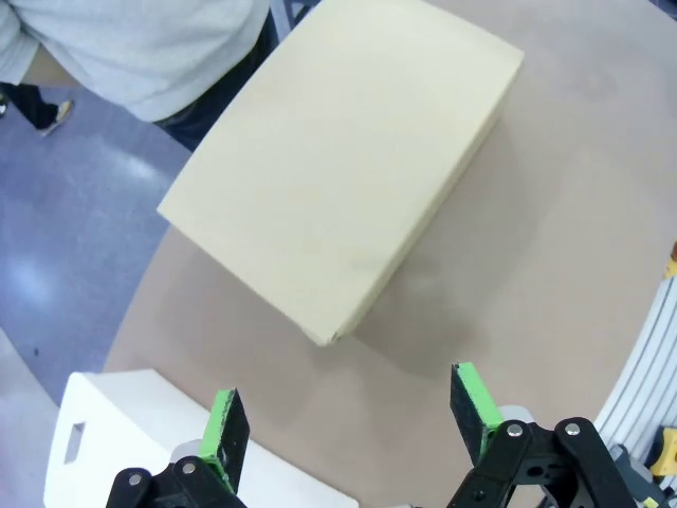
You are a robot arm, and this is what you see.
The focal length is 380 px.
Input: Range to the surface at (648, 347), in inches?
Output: 18.5 in
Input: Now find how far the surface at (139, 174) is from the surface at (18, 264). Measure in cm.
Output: 109.7 cm
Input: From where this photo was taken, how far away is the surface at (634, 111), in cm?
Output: 39.5 cm
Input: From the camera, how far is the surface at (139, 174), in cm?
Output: 162.6 cm
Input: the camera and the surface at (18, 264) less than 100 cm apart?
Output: No
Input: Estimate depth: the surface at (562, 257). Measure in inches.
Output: 15.7 in
